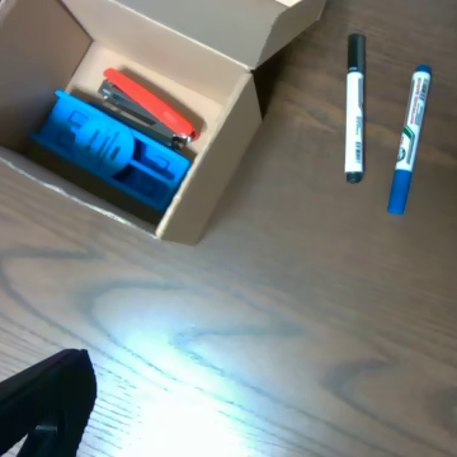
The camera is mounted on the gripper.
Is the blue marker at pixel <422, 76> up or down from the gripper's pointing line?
In gripper coordinates, the vertical direction toward the blue marker at pixel <422, 76> is up.
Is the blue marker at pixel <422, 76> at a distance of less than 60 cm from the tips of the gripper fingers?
yes
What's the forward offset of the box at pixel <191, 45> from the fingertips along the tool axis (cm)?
25.2 cm along the approach axis.
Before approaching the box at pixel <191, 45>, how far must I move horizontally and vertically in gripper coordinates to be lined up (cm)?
To line the gripper up with the box at pixel <191, 45> in its own frame, it should move 6.7 cm left and 6.7 cm up.
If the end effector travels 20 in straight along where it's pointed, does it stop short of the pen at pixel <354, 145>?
no
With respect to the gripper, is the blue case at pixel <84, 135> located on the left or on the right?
Pretty sure it's left.
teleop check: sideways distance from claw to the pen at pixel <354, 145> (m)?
0.063 m right to line up with the pen at pixel <354, 145>.
